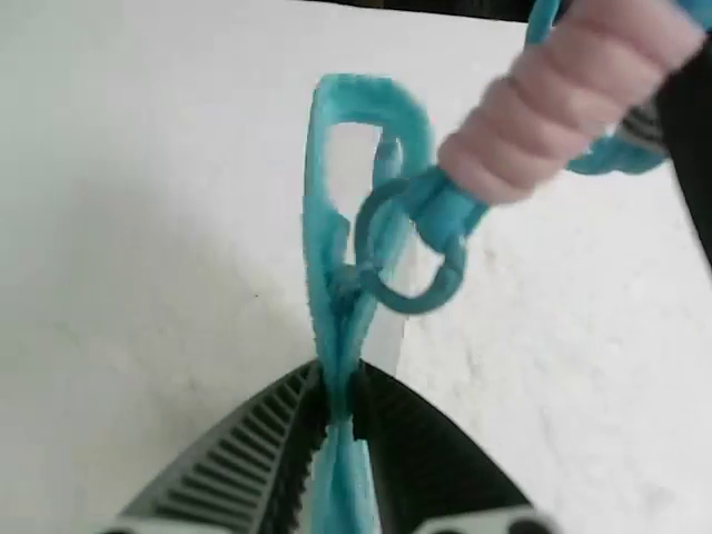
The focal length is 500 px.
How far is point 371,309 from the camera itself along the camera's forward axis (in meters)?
0.137

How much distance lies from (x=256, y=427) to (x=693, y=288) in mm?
394

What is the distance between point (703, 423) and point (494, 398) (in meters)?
0.150

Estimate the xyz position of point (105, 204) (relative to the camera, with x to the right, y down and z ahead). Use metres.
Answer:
(-0.174, -0.045, 0.350)

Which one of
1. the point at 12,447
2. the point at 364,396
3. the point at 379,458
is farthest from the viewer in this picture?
the point at 12,447

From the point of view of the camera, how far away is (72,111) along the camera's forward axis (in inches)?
14.64

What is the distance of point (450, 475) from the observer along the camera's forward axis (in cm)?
9.1

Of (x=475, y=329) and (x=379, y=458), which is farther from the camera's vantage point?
(x=475, y=329)

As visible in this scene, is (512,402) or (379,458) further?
(512,402)

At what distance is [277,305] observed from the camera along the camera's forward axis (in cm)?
33.9

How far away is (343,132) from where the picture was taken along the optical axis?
0.396m

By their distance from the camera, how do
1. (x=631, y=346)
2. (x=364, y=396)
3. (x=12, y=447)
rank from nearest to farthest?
(x=364, y=396), (x=12, y=447), (x=631, y=346)

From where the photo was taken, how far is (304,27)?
1.404 ft

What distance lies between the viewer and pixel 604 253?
385mm

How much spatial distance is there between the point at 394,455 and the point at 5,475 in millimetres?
290

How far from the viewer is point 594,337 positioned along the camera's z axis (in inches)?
14.15

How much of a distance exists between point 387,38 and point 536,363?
0.295m

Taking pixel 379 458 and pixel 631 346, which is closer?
pixel 379 458

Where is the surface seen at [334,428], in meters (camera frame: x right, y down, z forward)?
(-0.006, 0.043, 0.135)

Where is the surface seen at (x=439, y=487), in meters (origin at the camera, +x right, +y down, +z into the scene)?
(0.015, 0.038, 0.088)

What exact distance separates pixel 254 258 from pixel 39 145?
0.574ft

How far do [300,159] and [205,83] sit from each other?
3.90 inches

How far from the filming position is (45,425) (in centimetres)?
29.6
